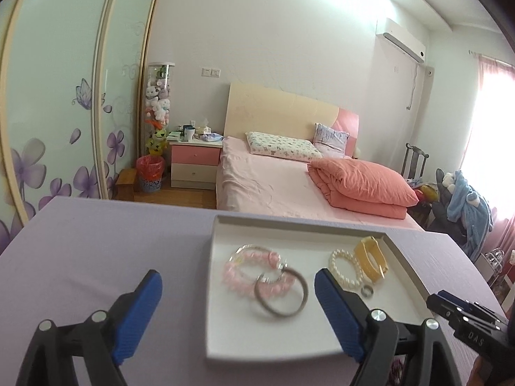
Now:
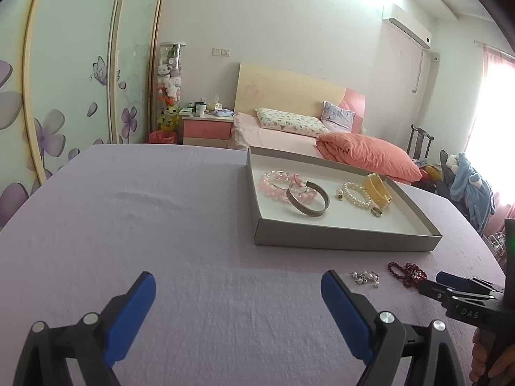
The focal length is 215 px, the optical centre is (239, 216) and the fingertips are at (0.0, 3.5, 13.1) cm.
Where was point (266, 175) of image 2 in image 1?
[233, 258]
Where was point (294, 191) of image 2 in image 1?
[265, 282]
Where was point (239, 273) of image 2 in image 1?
out of view
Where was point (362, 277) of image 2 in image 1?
out of view
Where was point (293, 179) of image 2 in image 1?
[267, 260]
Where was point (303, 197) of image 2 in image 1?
[275, 290]
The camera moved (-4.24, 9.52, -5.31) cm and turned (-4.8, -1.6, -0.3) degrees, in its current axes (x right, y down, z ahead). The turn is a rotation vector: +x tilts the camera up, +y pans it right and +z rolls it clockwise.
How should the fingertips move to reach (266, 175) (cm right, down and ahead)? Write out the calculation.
In image 1: (233, 258)
Lens distortion: small
With the camera's turn undone = (233, 258) rotated by (4.8, 1.6, 0.3) degrees = (239, 240)
Shift in y = 240 - 175 = 65 px
Pixels from centre = 240 - 216 = 24 px
Depth = (focal length × move down - pixels from centre × move ahead) / shift = (215 × 9.52 - 24 × (-5.31)) / 65 = (2046.8 - (-127.44)) / 65 = 2174.24 / 65 = 33.4 cm
Right of the camera ≈ 4.4 cm
Down from the camera ≈ -6.5 cm
Offset = (right, down, depth) - fingertips = (4.4, -6.5, 33.4) - (0.0, 3.5, 13.1) = (4.4, -10.0, 20.3) cm
Between the fingers? no
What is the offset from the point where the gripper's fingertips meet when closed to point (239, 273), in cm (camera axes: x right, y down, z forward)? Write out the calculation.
In image 1: out of view, so can't triangulate
Depth by eye ≈ 19.3 cm
Right of the camera ≈ 0.0 cm
Down from the camera ≈ 5.3 cm
Offset = (right, down, depth) - fingertips = (0.0, 5.3, 19.3) - (0.0, 3.5, 13.1) = (0.0, 1.8, 6.2) cm
Between the fingers? no
